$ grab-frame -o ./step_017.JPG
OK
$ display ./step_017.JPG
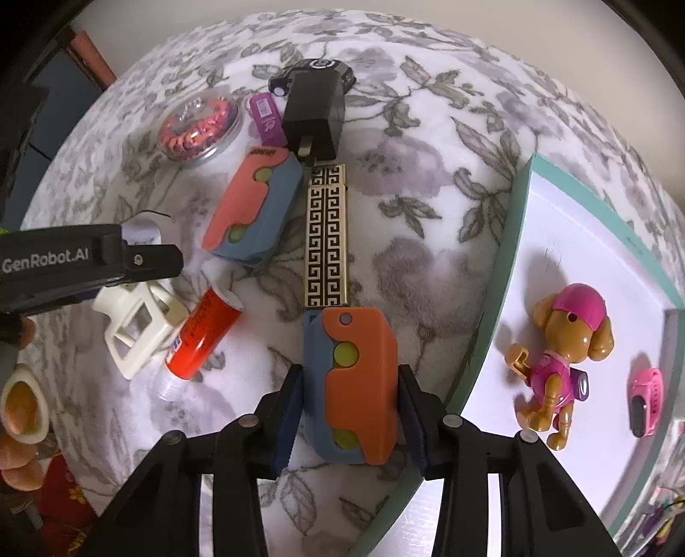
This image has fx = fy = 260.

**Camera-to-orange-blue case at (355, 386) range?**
10.1cm

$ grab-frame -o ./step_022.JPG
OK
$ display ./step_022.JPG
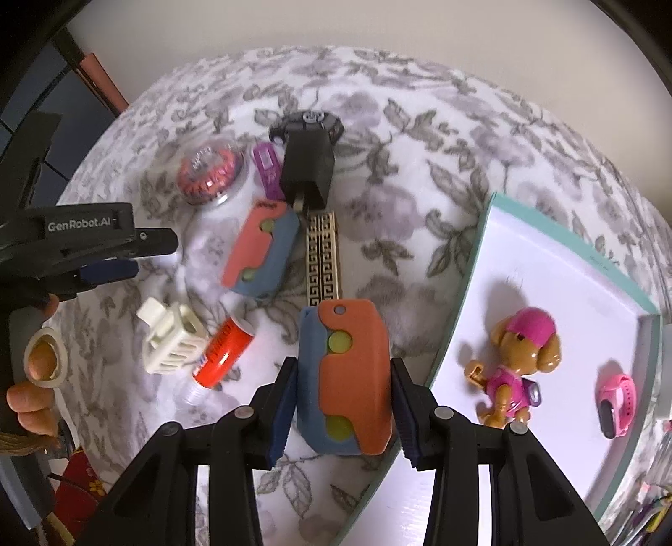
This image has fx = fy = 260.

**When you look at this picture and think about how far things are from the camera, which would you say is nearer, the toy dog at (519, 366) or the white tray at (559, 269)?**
The toy dog

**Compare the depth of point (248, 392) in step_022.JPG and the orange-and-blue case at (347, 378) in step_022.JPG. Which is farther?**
Point (248, 392) in step_022.JPG

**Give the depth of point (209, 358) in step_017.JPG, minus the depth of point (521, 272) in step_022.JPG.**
-2.2cm

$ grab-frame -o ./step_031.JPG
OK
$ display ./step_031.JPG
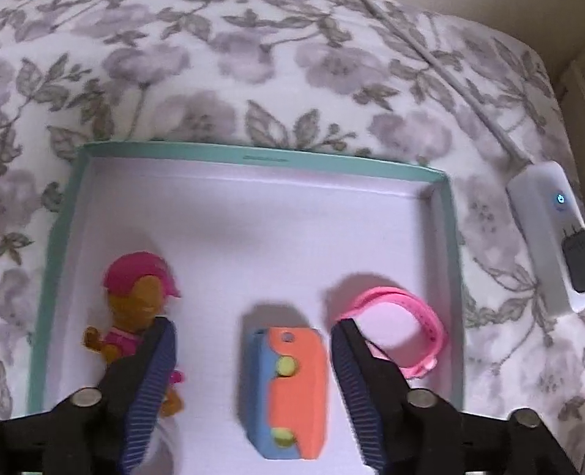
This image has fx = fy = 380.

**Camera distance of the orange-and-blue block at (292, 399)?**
17.6cm

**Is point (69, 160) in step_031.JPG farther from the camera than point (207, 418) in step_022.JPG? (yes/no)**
Yes

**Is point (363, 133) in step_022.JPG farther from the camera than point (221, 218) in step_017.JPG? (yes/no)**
Yes

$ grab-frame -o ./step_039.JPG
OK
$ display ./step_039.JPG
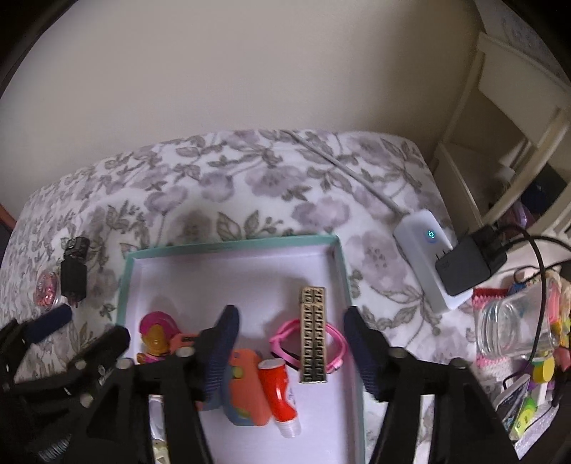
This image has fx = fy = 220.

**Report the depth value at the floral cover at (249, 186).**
27.4cm

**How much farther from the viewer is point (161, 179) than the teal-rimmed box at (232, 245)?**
8.2cm

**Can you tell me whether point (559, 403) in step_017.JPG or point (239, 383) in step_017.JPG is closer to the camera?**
Point (559, 403) in step_017.JPG

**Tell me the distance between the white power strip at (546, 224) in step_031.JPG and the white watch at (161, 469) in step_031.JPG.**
29.7cm

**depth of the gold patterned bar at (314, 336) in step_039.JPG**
16.2cm

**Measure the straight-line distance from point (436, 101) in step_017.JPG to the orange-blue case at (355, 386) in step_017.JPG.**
20.7cm

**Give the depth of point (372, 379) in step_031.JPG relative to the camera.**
8.8cm

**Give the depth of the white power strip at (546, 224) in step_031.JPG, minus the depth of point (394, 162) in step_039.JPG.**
-6.7cm

